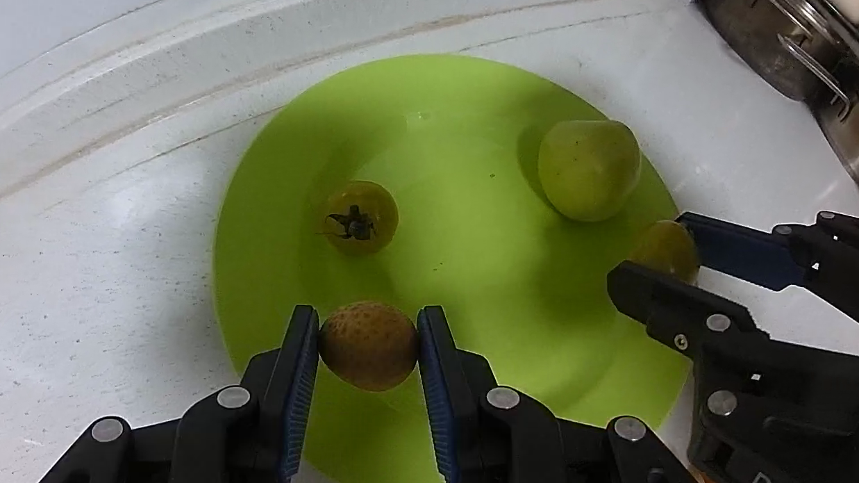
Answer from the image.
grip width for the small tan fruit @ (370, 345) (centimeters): 2.7
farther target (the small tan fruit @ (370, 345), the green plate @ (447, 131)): green plate
